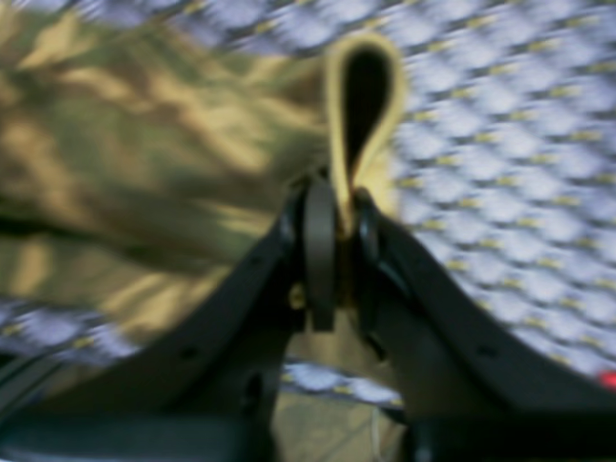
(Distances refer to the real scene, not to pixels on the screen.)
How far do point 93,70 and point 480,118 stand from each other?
0.210 metres

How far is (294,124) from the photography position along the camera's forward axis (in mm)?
193

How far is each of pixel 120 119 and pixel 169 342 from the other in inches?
6.76

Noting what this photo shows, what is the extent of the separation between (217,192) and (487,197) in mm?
153

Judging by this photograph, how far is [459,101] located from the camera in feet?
0.622

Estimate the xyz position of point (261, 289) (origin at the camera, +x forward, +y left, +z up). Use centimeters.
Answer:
(7.6, 1.0, -1.2)

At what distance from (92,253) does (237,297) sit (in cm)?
16.9

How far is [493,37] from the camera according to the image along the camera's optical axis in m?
0.182

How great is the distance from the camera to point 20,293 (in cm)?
20.8

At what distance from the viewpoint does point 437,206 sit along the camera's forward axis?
0.659 feet

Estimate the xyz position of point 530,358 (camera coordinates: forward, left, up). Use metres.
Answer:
(0.054, -0.036, -0.021)

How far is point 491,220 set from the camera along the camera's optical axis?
0.202 meters

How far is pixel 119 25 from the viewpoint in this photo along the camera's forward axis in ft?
0.617

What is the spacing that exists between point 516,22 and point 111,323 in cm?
28.0

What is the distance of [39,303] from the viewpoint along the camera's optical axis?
0.210 metres

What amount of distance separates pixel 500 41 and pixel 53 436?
0.761ft

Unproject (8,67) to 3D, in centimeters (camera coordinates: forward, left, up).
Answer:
(19.1, 15.1, 8.3)

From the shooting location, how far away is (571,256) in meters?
0.204
